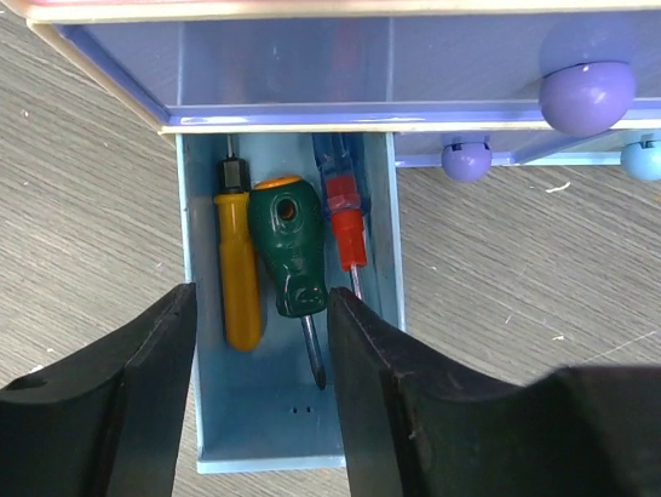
Query: Which side of the gripper, from the camera's view, would an incorrect description put the blue knob at (641, 156) on, right or left?
Result: Left
Query: To push the blue knob at (641, 156) off the nearer of the photo's left and right edges, which side of it do I poke, left or right?
Result: Left
